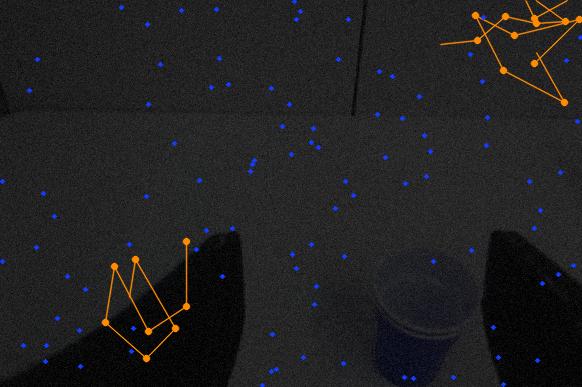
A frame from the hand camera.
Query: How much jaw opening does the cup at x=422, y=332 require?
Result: 6.3 cm.
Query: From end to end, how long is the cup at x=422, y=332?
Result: 9.4 cm.
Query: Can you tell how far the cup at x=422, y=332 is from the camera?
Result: 33.7 cm.
